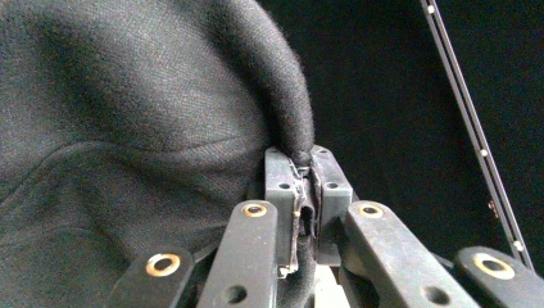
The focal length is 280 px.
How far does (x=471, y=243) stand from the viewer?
3.356ft

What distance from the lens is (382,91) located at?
110.8cm

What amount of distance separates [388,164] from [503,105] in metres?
0.421

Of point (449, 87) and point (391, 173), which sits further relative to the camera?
point (391, 173)

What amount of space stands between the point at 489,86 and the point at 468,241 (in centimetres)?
56.2

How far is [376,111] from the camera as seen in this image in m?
1.134

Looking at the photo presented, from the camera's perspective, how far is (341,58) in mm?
1175

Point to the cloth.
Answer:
(159,116)

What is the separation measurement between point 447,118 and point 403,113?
148mm

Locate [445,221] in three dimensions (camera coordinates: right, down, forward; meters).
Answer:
(0.667, 0.258, 1.062)

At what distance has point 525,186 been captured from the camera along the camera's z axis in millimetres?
890

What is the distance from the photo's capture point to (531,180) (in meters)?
0.878

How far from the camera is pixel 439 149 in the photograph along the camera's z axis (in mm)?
1030

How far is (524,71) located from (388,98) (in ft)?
1.323

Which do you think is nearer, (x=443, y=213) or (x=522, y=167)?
(x=522, y=167)

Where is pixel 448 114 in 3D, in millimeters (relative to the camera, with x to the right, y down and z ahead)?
(633, -142, 993)

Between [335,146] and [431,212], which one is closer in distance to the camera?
[431,212]

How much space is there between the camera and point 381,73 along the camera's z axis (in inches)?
43.22
